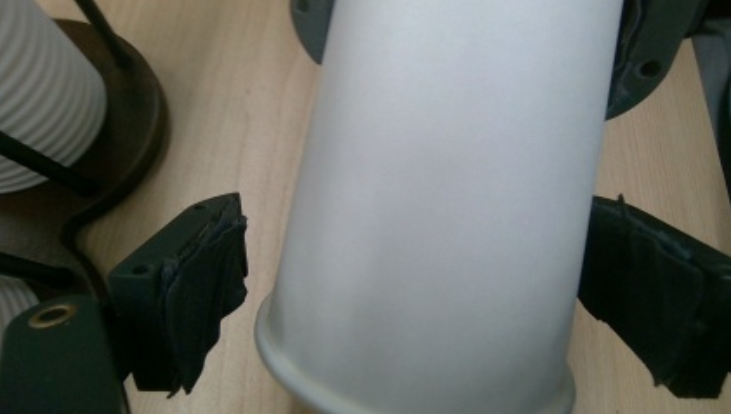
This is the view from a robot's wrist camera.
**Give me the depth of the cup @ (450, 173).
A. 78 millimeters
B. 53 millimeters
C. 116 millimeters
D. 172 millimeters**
B. 53 millimeters

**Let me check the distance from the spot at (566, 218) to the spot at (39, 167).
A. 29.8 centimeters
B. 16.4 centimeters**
B. 16.4 centimeters

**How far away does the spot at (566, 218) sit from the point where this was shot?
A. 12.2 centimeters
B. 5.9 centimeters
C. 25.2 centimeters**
B. 5.9 centimeters

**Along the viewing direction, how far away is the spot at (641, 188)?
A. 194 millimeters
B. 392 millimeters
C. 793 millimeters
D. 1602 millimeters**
A. 194 millimeters

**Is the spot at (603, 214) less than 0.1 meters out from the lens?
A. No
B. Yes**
B. Yes

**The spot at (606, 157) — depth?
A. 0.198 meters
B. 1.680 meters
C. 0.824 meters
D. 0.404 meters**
A. 0.198 meters

